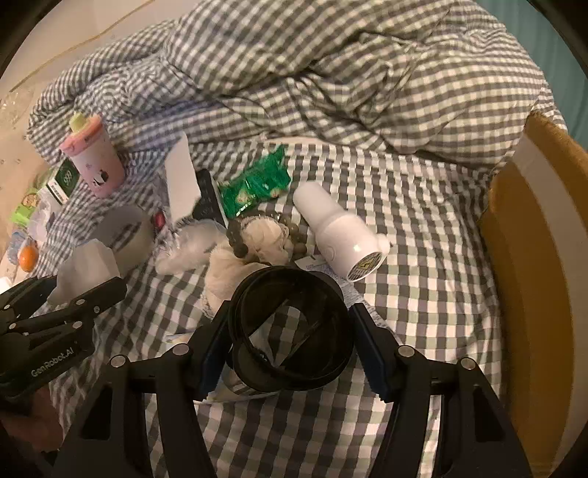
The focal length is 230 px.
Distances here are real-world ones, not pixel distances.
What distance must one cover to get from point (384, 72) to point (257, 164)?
7.32 inches

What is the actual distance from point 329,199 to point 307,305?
0.101 metres

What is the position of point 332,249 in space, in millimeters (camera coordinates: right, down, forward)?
(28, 2, 162)

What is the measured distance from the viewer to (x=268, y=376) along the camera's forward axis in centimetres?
8.4

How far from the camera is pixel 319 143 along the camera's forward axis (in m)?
0.289

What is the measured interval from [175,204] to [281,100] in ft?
0.726

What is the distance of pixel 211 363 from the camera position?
7.0cm

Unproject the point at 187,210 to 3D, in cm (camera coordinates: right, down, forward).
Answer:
(-7.6, -2.6, 15.0)

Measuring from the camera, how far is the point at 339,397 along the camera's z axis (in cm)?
12.5

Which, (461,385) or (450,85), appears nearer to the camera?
(461,385)

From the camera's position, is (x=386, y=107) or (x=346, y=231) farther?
(x=386, y=107)

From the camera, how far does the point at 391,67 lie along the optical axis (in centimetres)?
17.9

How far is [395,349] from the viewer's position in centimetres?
7.4

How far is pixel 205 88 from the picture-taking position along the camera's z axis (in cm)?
23.8

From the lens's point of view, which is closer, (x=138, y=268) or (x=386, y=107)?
(x=138, y=268)

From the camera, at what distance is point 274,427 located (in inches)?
4.56

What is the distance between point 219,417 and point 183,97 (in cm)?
38.1

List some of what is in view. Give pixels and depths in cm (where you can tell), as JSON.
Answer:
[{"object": "cream cloth", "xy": [235, 264], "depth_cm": 16.0}, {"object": "white bottle", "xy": [338, 228], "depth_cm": 16.2}, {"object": "green packet", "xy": [257, 184], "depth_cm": 21.4}, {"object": "bead bracelet", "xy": [239, 244]}, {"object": "black ring", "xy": [294, 331]}, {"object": "cardboard box", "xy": [529, 257]}]
